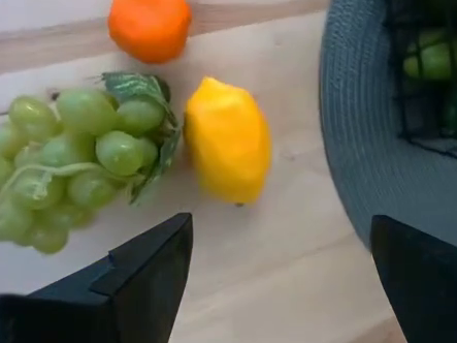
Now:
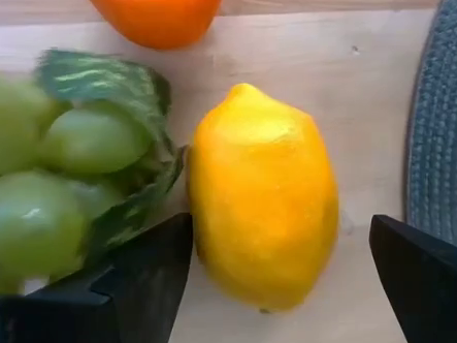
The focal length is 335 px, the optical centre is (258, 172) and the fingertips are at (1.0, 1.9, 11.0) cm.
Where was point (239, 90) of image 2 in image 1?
[205, 81]
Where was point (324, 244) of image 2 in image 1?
[265, 155]
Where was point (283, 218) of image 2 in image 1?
[240, 143]
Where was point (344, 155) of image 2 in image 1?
[280, 111]
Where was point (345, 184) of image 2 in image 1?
[283, 129]
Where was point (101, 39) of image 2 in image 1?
[120, 62]
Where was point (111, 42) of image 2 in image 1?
[127, 63]
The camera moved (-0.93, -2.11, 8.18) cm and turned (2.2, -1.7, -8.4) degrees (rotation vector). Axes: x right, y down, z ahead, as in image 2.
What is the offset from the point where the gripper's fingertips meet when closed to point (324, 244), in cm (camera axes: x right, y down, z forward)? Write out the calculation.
In image 1: (265, 155)
Lens distortion: small
With the camera's turn undone = (265, 155) rotated by (-2.2, 1.7, 8.4) degrees = (276, 170)
Disparity in y = 170 - 244 = -74 px
Pixels from centre = 170 - 172 = -2 px
Depth = (focal length * move down - pixels from centre * move ahead) / disparity = (335 * (-2.11) - (-2) * 8.18) / (-74) = (-706.85 - (-16.36)) / (-74) = -690.49 / (-74) = 9.3 cm
Right of the camera = (x - centre x) * depth / focal length = (324 - 258) * 9.3 / 335 = 1.8 cm
Down from the camera = (y - centre y) * depth / focal length = (244 - 172) * 9.3 / 335 = 2.0 cm
From the fingertips = (right, down, depth) - fingertips = (1.8, 2.0, 9.3) - (1.0, 1.9, 11.0) = (0.8, 0.1, -1.7) cm
Would the fingertips close on that exact spot? yes
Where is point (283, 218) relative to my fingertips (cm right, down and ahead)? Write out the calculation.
In image 1: (240, 143)
Lens distortion: small
With the camera's turn undone = (240, 143) rotated by (-2.2, 1.7, 8.4) degrees = (253, 154)
Disparity in y = 154 - 218 = -64 px
Pixels from centre = 154 - 172 = -18 px
Depth = (focal length * move down - pixels from centre * move ahead) / disparity = (335 * (-2.11) - (-18) * 8.18) / (-64) = (-706.85 - (-147.24)) / (-64) = -559.61 / (-64) = 8.7 cm
Right of the camera = (x - centre x) * depth / focal length = (283 - 258) * 8.7 / 335 = 0.6 cm
Down from the camera = (y - centre y) * depth / focal length = (218 - 172) * 8.7 / 335 = 1.2 cm
From the fingertips = (right, down, depth) - fingertips = (0.6, 1.2, 8.7) - (1.0, 1.9, 11.0) = (-0.4, -0.7, -2.3) cm
Would the fingertips close on that exact spot? maybe
